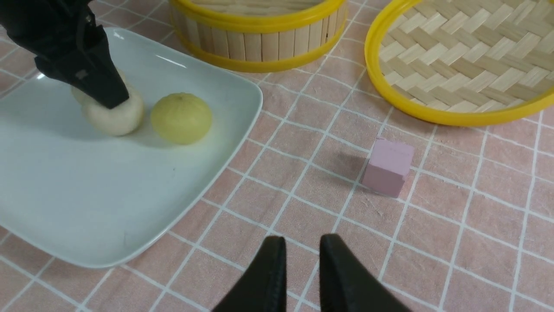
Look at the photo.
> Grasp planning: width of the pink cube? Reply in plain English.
3.4 cm wide.
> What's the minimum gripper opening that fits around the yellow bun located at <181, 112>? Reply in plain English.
I'd put it at 5.5 cm.
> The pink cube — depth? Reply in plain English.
About 33.1 cm from the camera.
